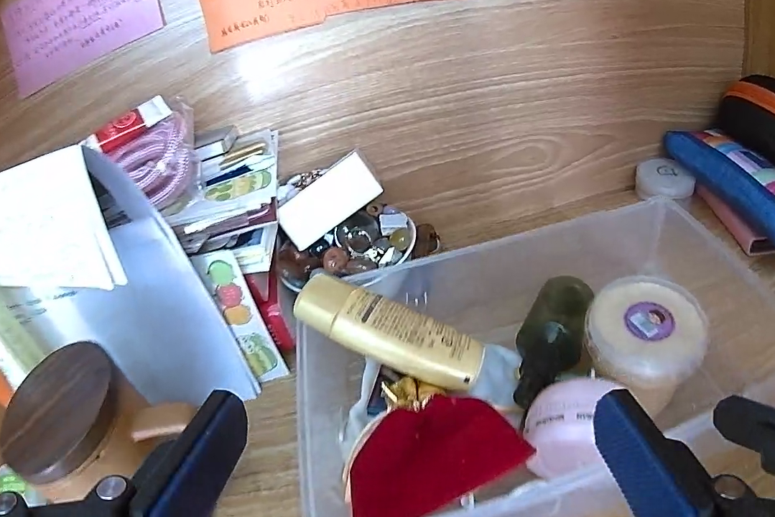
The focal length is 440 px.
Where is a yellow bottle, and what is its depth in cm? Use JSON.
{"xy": [399, 337], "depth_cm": 22.2}
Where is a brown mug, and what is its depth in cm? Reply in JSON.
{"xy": [76, 424], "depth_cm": 14.6}
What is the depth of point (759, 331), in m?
0.199
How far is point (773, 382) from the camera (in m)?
0.154
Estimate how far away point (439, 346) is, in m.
0.225
